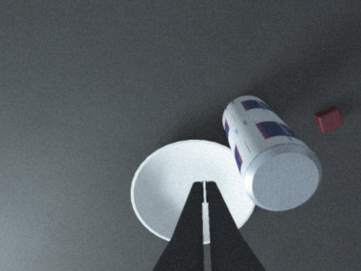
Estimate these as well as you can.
Query: Estimate how far from the lens the can at pixel [270, 156] is. Reply in plain English.
Result: 15.7 cm, roughly.
Query: Guess how far the block at pixel [328, 119] is from the lens. Reply in plain English.
Result: The camera is 26.9 cm from the block at pixel [328, 119].
Query: what depth is the spot at pixel [205, 157] at
Reply in plain English.
Result: 30.3 cm.
Query: Check: the bowl at pixel [175, 180] nearer than 40 cm to camera?
Result: Yes.
